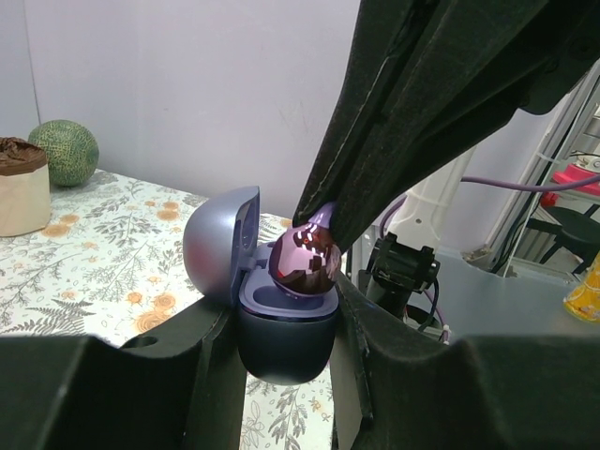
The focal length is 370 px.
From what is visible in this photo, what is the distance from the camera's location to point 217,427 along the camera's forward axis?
3.18 inches

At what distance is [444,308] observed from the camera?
0.615 metres

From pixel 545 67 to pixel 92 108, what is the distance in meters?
0.878

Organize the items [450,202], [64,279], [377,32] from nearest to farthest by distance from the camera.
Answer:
[377,32] → [450,202] → [64,279]

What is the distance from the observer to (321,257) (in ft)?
0.300

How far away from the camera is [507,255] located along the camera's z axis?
2.445 ft

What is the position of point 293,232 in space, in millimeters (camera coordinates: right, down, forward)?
(0, 1, 94)

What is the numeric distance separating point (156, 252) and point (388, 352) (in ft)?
1.882

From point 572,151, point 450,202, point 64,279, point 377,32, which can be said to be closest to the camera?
point 377,32

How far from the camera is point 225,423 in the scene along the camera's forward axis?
0.090 metres

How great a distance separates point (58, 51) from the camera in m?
0.746

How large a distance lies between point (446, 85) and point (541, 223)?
1119mm

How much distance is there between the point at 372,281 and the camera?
0.525 metres

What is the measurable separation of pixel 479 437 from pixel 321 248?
60 mm

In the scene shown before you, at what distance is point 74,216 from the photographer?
24.68 inches

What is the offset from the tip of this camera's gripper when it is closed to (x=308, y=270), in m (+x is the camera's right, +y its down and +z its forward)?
(0.005, -0.008, -0.058)

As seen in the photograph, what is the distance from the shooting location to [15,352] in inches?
1.30

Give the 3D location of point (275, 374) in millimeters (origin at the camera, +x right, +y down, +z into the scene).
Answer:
(-5, 38, 94)

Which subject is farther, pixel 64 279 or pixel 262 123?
pixel 262 123

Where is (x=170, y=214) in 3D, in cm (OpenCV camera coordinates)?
(-23.2, -2.7, 69.5)

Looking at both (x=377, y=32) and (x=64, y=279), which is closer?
(x=377, y=32)

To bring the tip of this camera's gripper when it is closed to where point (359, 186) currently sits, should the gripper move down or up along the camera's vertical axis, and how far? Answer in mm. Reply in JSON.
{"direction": "up", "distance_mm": 28}

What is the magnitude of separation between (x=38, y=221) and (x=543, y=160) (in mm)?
870

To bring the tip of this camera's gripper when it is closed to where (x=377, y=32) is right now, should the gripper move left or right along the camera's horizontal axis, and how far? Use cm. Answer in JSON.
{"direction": "right", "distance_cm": 2.0}

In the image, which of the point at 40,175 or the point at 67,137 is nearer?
the point at 40,175

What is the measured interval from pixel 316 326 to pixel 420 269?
403 millimetres

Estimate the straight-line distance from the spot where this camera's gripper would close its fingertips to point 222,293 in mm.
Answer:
59
